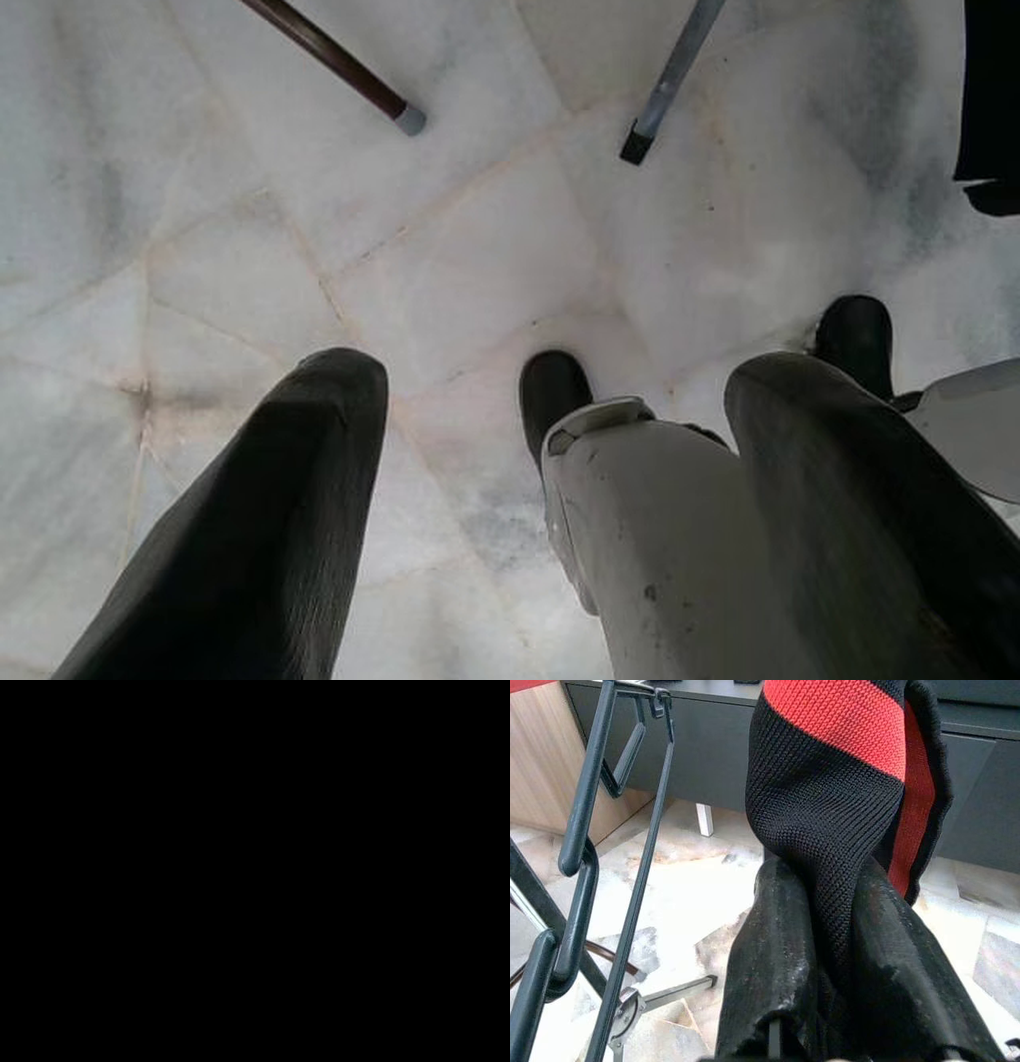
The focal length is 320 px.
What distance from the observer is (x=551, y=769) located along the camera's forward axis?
3.318ft

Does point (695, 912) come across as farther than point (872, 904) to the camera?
Yes

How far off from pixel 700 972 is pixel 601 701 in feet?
2.619

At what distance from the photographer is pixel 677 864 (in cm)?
113.2

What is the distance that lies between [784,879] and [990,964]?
1.052 metres

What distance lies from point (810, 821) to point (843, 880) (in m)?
0.016

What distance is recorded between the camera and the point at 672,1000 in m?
0.671

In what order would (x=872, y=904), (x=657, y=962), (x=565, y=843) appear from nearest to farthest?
(x=872, y=904), (x=565, y=843), (x=657, y=962)

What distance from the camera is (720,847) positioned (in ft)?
3.975

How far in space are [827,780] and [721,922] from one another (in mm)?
917

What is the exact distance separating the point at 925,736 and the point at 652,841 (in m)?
0.146

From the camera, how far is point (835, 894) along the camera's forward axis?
6.5 centimetres

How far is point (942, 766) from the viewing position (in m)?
0.090

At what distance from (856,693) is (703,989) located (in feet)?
2.756

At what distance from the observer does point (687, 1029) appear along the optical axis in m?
0.742

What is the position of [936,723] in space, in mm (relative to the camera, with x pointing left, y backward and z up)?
(-45, -83, 38)

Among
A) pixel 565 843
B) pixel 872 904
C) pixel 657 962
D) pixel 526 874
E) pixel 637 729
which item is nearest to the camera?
pixel 872 904

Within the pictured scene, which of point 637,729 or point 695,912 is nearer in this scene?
point 637,729

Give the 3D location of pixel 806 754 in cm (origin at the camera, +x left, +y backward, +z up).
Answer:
(-0.9, -7.3, 2.6)

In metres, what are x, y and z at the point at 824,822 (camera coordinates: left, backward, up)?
(-0.013, -0.072, 0.010)

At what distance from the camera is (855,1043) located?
2.50 inches

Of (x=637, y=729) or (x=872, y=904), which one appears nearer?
(x=872, y=904)

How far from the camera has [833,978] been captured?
0.212 ft
